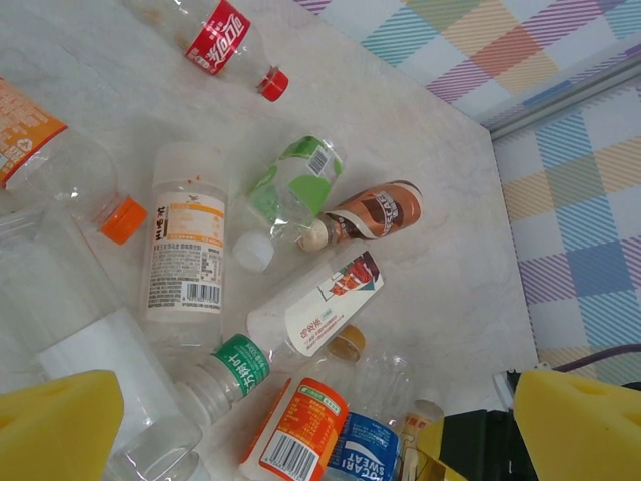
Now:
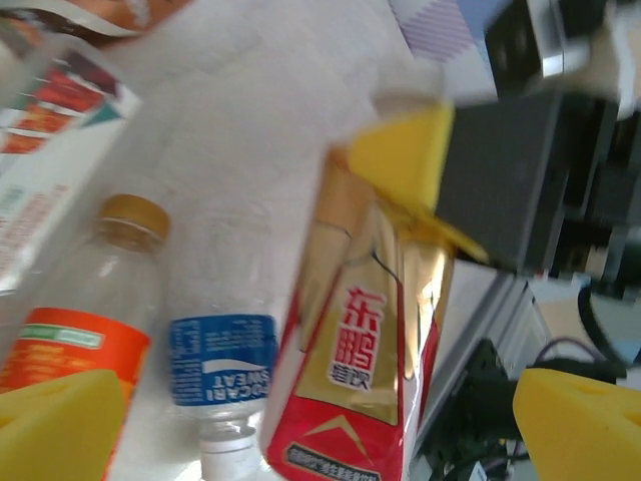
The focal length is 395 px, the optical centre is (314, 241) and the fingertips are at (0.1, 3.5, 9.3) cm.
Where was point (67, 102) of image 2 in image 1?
[358, 276]
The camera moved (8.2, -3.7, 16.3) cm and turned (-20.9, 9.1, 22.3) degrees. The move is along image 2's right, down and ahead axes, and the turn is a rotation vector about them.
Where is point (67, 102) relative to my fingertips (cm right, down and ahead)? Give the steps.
In image 1: (358, 276)
Lens distortion: small
With the camera's turn undone = (358, 276) rotated by (20.9, -9.1, -22.3) degrees = (278, 125)
Parallax in x = 278 - 67 = 211 px
Pixels from centre = 278 - 314 = -36 px
Depth = (focal length * move right - pixels from centre * move ahead) / parallax = (395 * 8.2 - (-36) * 16.3) / 211 = (3239 - (-586.8)) / 211 = 3825.8 / 211 = 18.1 cm
Right of the camera ≈ -11.5 cm
Down from the camera ≈ -6.5 cm
From the fingertips = (right, down, depth) - fingertips = (-11.5, -6.5, 18.1) - (0.1, 3.5, 9.3) = (-11.6, -10.0, 8.8) cm
Between the fingers? no
